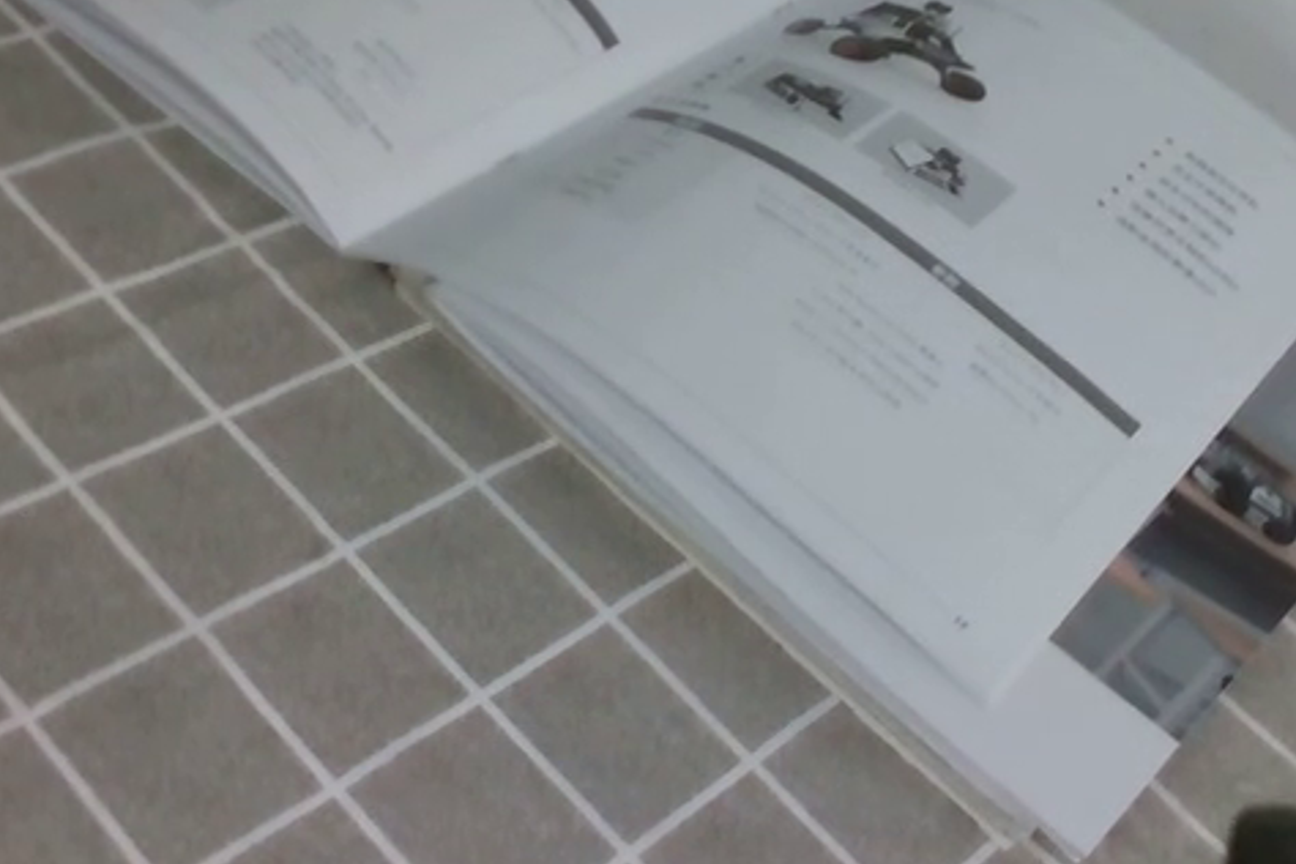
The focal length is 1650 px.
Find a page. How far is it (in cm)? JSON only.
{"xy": [947, 258], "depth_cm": 46.2}
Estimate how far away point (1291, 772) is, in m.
0.409
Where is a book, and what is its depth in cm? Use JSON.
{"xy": [892, 269], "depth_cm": 45.2}
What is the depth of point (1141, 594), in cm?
41.3
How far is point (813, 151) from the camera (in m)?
0.478
